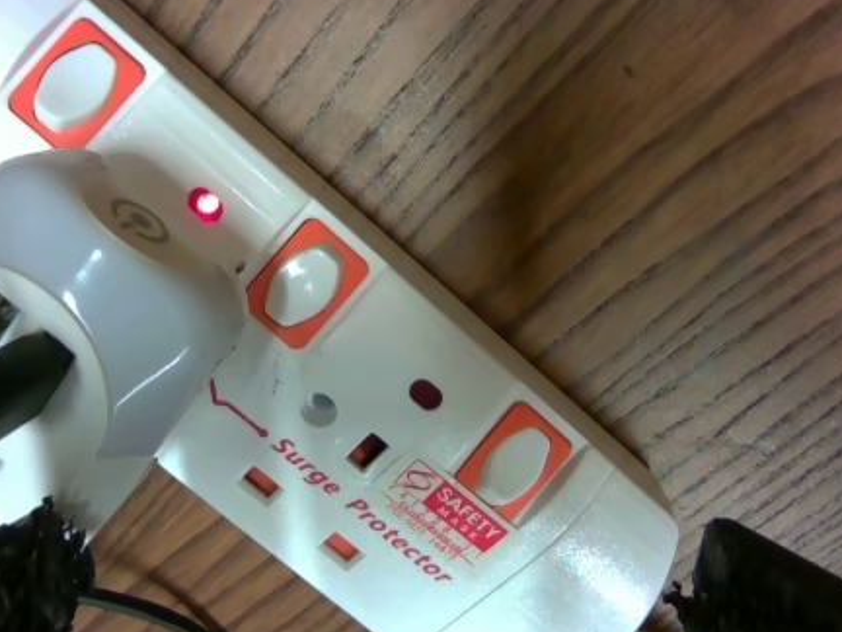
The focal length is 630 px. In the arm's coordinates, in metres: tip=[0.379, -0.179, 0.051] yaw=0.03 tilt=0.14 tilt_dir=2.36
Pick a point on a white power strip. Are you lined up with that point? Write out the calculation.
White power strip: pixel (379, 439)
Spot straight below the gripper: (407, 445)
Error right in the picture ≈ -0.006 m
Error up in the picture ≈ 0.000 m
Picture right, in the arm's axes = (cos(yaw), sin(yaw)) = (cos(0.03), sin(0.03)) = (1.000, 0.030)
Picture up, in the arm's axes = (-sin(yaw), cos(yaw)) = (-0.030, 1.000)
Move = error right × picture right + error up × picture up = -0.006 × (1.000, 0.030) + 0.000 × (-0.030, 1.000) = (-0.006, 0.000) m
Goal = tip + move = (0.379, -0.179) + (-0.006, 0.000) = (0.373, -0.179) m
Length of the move = √((-0.006)² + 0.000²) = 0.006 m
Lined up (within 0.02 m)? 0.006 < 0.02, so yes
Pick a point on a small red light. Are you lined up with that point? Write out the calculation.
Small red light: pixel (205, 201)
Spot straight below the gripper: (407, 445)
Error right in the picture ≈ -0.038 m
Error up in the picture ≈ 0.046 m
Picture right, in the arm's axes = (cos(yaw), sin(yaw)) = (cos(0.03), sin(0.03)) = (1.000, 0.030)
Picture up, in the arm's axes = (-sin(yaw), cos(yaw)) = (-0.030, 1.000)
Move = error right × picture right + error up × picture up = -0.038 × (1.000, 0.030) + 0.046 × (-0.030, 1.000) = (-0.039, 0.045) m
Goal = tip + move = (0.379, -0.179) + (-0.039, 0.045) = (0.340, -0.134) m
Length of the move = √((-0.039)² + 0.045²) = 0.060 m
Lined up (within 0.02 m)? 0.060 ≥ 0.02, so no
